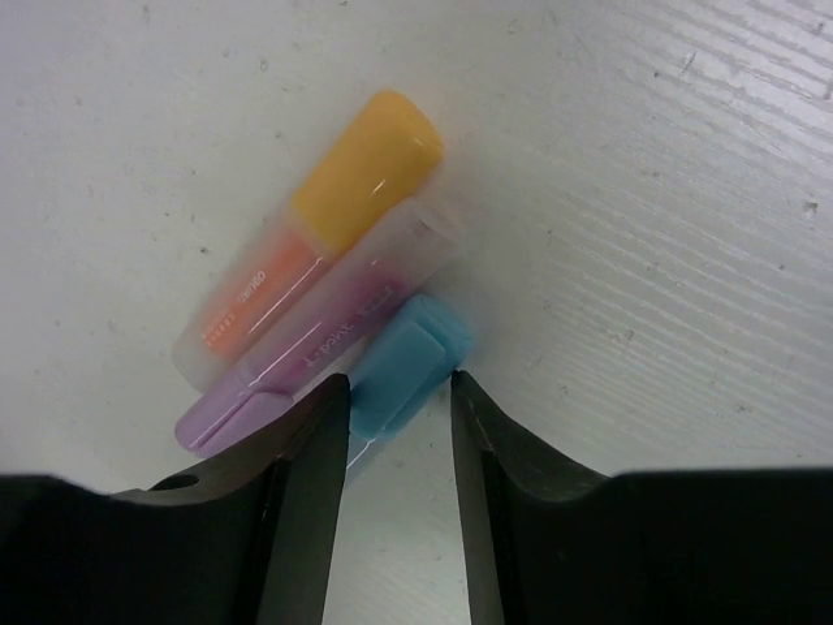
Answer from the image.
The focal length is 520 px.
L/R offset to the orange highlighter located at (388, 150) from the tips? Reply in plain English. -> Maybe 0.2 cm to the left.
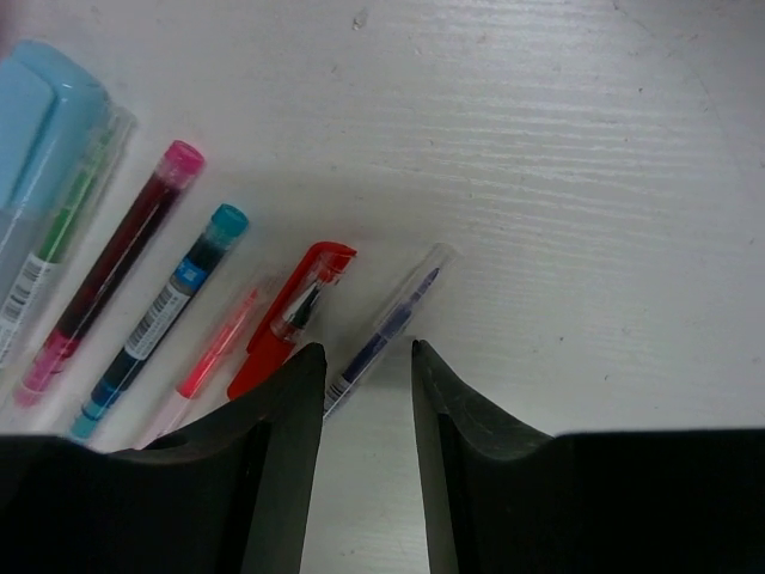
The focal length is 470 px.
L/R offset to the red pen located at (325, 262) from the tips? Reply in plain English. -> Maybe 1.2 cm to the left.
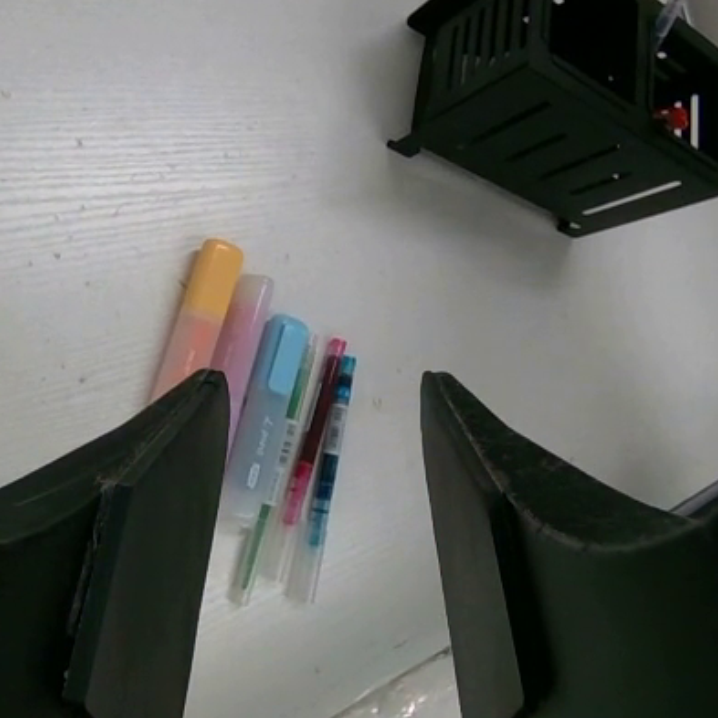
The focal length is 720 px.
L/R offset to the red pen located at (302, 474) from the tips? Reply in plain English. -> Maybe 2.1 cm to the left.
